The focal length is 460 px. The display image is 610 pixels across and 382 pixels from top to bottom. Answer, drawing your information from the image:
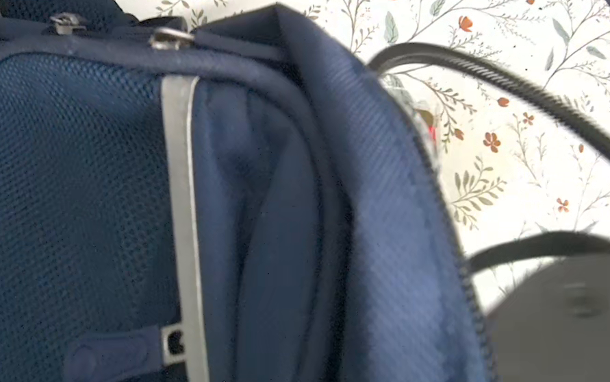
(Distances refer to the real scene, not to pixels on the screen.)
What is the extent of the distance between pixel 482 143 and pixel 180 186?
36.8 centimetres

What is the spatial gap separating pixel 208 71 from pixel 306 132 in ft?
0.078

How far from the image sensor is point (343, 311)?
7.9 cm

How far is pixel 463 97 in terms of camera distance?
0.418 meters

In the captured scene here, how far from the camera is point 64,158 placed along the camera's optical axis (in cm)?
11.6

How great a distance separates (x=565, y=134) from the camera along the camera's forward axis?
44.2 centimetres

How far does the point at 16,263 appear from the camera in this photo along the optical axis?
11.7 centimetres

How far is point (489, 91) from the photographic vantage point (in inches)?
16.89

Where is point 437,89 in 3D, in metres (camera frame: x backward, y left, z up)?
(-0.412, -0.110, 0.079)

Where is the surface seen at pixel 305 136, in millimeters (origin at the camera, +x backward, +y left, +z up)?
(-86, 0, 9)

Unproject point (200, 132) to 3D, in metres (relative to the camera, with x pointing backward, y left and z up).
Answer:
(-0.089, 0.021, 0.011)

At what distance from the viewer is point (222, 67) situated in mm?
90

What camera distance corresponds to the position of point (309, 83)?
88mm

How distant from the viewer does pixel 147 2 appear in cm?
35.0

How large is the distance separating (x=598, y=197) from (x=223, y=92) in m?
0.437
